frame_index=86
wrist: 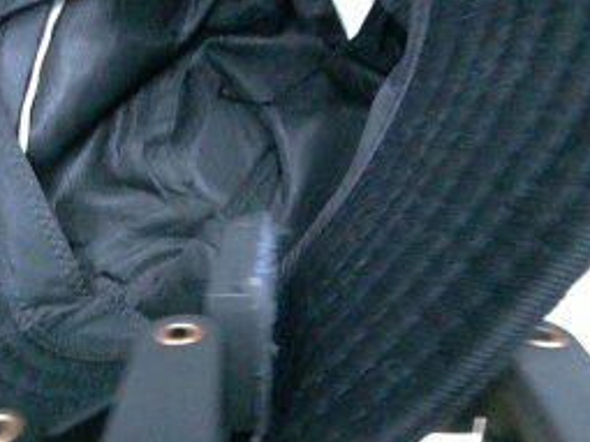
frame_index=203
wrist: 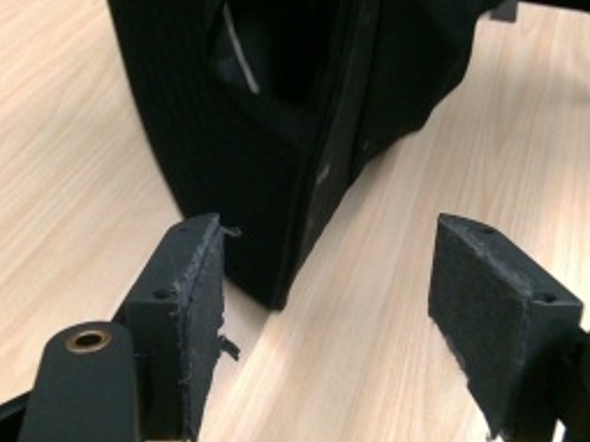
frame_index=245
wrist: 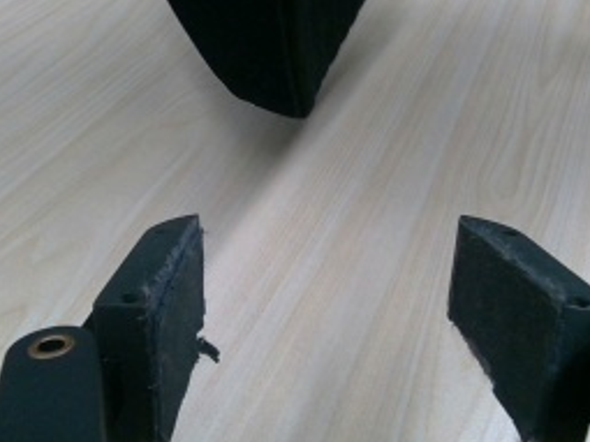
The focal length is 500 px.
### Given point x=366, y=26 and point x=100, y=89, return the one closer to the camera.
Point x=100, y=89.

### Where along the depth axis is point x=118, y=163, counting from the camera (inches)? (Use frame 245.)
The camera is 10.2 inches from point x=118, y=163.

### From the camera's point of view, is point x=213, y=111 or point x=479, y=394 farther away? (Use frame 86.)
Probably point x=213, y=111.

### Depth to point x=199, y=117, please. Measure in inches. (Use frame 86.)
Roughly 9.5 inches.

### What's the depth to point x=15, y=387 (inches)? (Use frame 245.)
About 2.3 inches from the camera.

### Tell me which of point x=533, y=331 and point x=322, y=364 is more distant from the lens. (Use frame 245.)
My answer is point x=322, y=364.

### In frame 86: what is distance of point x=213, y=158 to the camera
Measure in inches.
Approximately 9.2 inches.

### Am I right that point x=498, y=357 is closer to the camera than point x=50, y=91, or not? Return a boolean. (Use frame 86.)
true

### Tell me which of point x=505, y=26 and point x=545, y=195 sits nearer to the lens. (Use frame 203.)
Point x=545, y=195.

